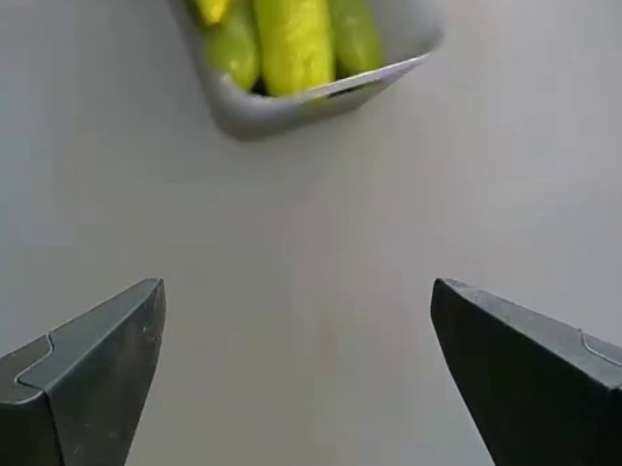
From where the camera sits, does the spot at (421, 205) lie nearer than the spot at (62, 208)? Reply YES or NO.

NO.

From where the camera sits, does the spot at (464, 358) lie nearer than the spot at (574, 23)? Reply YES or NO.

YES.

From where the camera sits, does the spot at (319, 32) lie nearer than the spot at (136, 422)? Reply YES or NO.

NO.

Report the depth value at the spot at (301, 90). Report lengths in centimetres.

Approx. 26.4 centimetres.

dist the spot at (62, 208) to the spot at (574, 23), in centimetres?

Approx. 46.6 centimetres.

